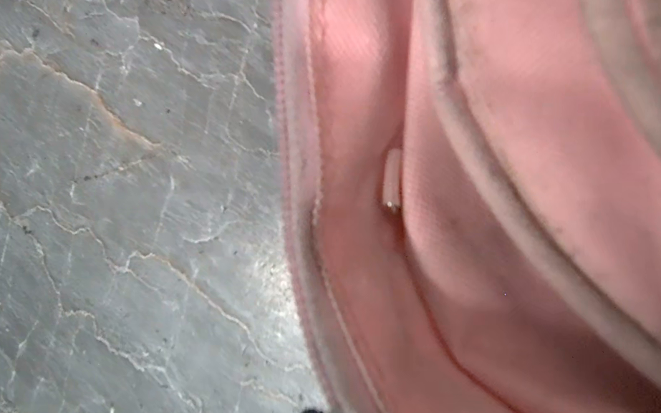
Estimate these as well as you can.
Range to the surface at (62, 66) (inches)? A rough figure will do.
7 inches.
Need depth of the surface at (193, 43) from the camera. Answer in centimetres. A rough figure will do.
15 centimetres.
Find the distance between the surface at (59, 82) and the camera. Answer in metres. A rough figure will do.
0.17 metres.
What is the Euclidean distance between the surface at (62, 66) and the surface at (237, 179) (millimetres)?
80 millimetres.
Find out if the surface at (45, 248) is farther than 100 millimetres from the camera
Yep.
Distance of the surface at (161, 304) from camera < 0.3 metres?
Yep.
